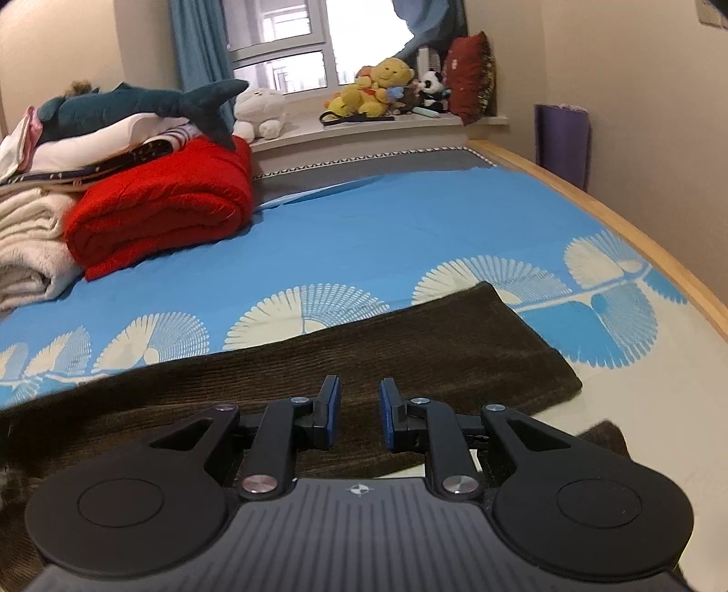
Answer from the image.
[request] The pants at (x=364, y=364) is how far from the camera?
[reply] About 16.4 inches.
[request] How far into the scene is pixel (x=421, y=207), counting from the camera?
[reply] Maybe 31.1 inches.
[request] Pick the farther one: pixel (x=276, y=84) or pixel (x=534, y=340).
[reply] Pixel (x=276, y=84) is deeper.
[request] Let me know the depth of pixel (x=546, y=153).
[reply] Its depth is about 39.2 inches.
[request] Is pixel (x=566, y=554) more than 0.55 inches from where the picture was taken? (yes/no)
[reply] yes
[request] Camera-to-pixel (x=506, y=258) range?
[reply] Pixel (x=506, y=258) sits about 22.8 inches away.
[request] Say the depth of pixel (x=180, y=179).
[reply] The camera is 27.3 inches from pixel (x=180, y=179).
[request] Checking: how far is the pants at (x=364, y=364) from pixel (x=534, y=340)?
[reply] Roughly 9.0 inches.
